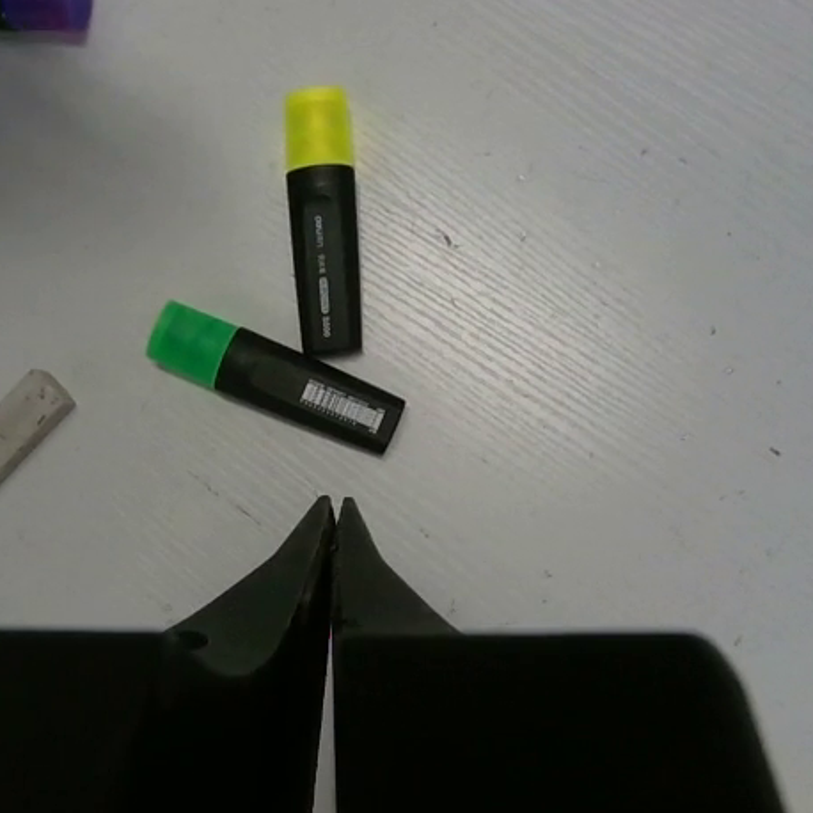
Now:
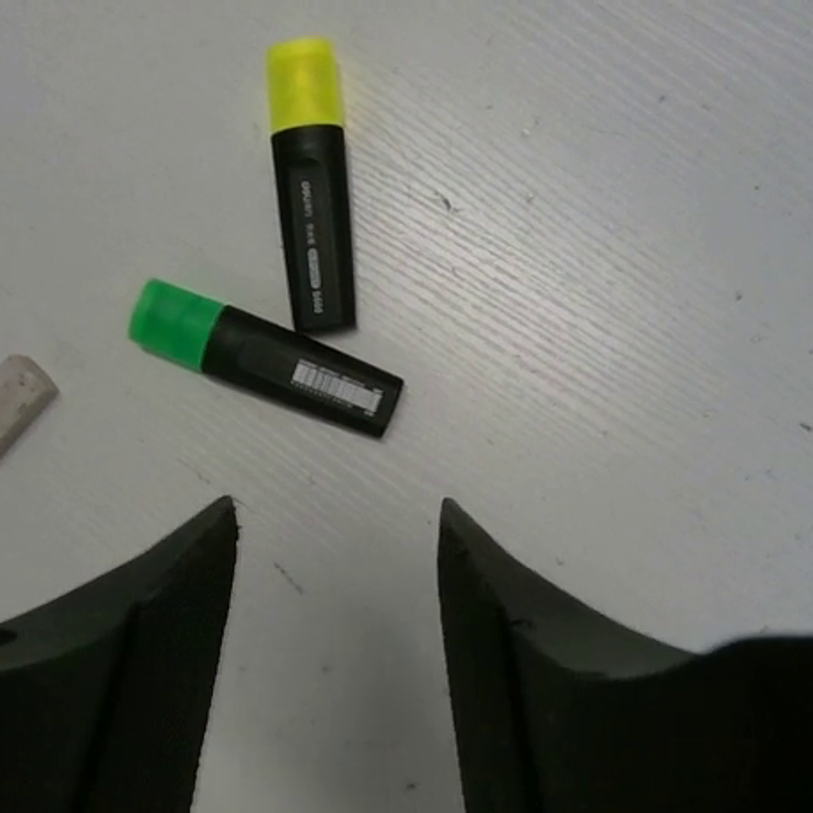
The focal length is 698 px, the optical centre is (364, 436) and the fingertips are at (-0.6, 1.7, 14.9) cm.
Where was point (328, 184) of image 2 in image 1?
[339, 218]
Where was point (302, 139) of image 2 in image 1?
[316, 177]
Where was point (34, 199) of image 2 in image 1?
[61, 224]
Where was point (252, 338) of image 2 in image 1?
[264, 358]
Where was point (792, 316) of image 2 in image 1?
[761, 350]
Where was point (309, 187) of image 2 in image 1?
[321, 221]
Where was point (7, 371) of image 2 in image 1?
[29, 385]
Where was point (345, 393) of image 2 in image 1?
[350, 412]
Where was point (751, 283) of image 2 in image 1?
[724, 319]
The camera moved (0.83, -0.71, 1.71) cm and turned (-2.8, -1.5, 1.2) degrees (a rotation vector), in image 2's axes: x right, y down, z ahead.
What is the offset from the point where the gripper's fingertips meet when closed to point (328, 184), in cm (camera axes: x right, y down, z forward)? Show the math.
Same point in image 1: (339, 218)
Lens distortion: small
Without the rotation = (339, 218) rotated by (2.8, 1.5, -1.2) degrees = (352, 181)
Shift in x = 352 - 328 = 24 px
Pixels from centre = 352 - 364 = -12 px
Depth = (focal length × move right - pixels from centre × move ahead) / shift = (698 × 0.83 - (-12) × 1.71) / 24 = (579.34 - (-20.52)) / 24 = 599.86 / 24 = 25.0 cm
Right of the camera = (x - centre x) × depth / focal length = (328 - 364) × 25.0 / 698 = -1.3 cm
Down from the camera = (y - centre y) × depth / focal length = (184 - 436) × 25.0 / 698 = -9.0 cm
Offset = (right, down, depth) - fingertips = (-1.3, -9.0, 25.0) - (-0.6, 1.7, 14.9) = (-0.7, -10.7, 10.1) cm
Is that point where the fingertips would close? no
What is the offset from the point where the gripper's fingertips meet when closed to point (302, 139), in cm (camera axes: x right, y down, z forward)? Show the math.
Same point in image 1: (316, 177)
Lens distortion: small
Without the rotation = (316, 177) rotated by (2.8, 1.5, -1.2) degrees = (328, 139)
Shift in x = 328 - 302 = 26 px
Pixels from centre = 328 - 364 = -36 px
Depth = (focal length × move right - pixels from centre × move ahead) / shift = (698 × 0.83 - (-36) × 1.71) / 26 = (579.34 - (-61.56)) / 26 = 640.9 / 26 = 24.6 cm
Right of the camera = (x - centre x) × depth / focal length = (302 - 364) × 24.6 / 698 = -2.2 cm
Down from the camera = (y - centre y) × depth / focal length = (139 - 436) × 24.6 / 698 = -10.5 cm
Offset = (right, down, depth) - fingertips = (-2.2, -10.5, 24.6) - (-0.6, 1.7, 14.9) = (-1.6, -12.2, 9.7) cm
Is that point where the fingertips would close? no
